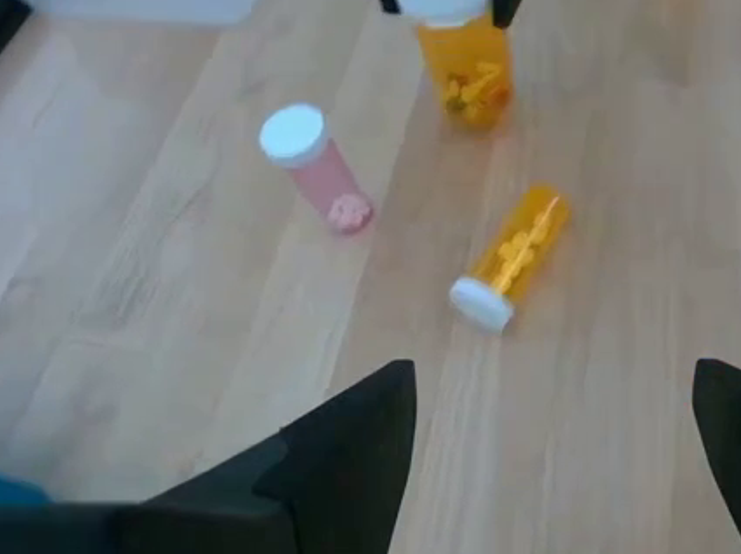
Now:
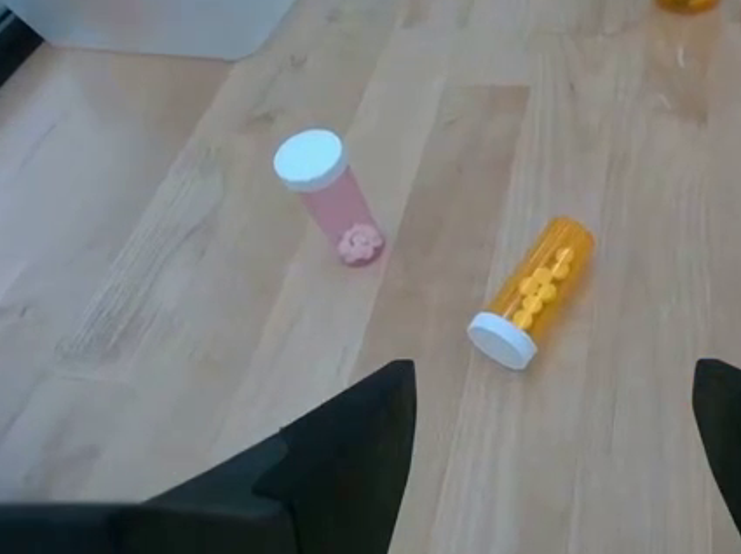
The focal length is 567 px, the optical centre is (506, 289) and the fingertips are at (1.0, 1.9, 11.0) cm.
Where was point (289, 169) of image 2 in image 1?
[274, 145]
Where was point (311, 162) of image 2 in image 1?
[294, 139]
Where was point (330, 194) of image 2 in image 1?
[313, 169]
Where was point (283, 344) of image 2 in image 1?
[279, 311]
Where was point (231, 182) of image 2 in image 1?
[225, 151]
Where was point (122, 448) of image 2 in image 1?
[137, 410]
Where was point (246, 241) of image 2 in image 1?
[243, 209]
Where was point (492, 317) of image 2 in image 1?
[473, 282]
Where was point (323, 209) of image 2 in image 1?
[308, 183]
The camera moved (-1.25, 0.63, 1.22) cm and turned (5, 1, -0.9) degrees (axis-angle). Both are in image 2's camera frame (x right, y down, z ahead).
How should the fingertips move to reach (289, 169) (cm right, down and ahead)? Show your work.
In image 1: (274, 145)
Lens distortion: small
With the camera's turn undone = (274, 145) rotated by (-5, -1, 0.9) degrees = (269, 192)
Parallax in y = 192 - 169 = 23 px
Pixels from centre = 192 - 289 = -97 px
Depth = (focal length * move down - pixels from centre * move ahead) / parallax = (567 * 0.63 - (-97) * 1.22) / 23 = (357.21 - (-118.34)) / 23 = 475.55 / 23 = 20.7 cm
Right of the camera = (x - centre x) * depth / focal length = (289 - 506) * 20.7 / 567 = -7.9 cm
Down from the camera = (y - centre y) * depth / focal length = (169 - 289) * 20.7 / 567 = -4.4 cm
From the fingertips = (right, down, depth) - fingertips = (-7.9, -4.4, 20.7) - (1.0, 1.9, 11.0) = (-8.9, -6.3, 9.7) cm
Between the fingers? no
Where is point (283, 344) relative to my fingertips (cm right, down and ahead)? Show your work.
In image 1: (279, 311)
Lens distortion: small
With the camera's turn undone = (279, 311) rotated by (-5, -1, 0.9) degrees = (265, 357)
Parallax in x = 265 - 283 = -18 px
Pixels from centre = 265 - 506 = -241 px
Depth = (focal length * move right - pixels from centre * move ahead) / parallax = (567 * (-1.25) - (-241) * 1.22) / (-18) = (-708.75 - (-294.02)) / (-18) = -414.73 / (-18) = 23.0 cm
Right of the camera = (x - centre x) * depth / focal length = (283 - 506) * 23.0 / 567 = -9.0 cm
Down from the camera = (y - centre y) * depth / focal length = (344 - 289) * 23.0 / 567 = 2.2 cm
From the fingertips = (right, down, depth) - fingertips = (-9.0, 2.2, 23.0) - (1.0, 1.9, 11.0) = (-10.0, 0.3, 12.0) cm
Between the fingers? no
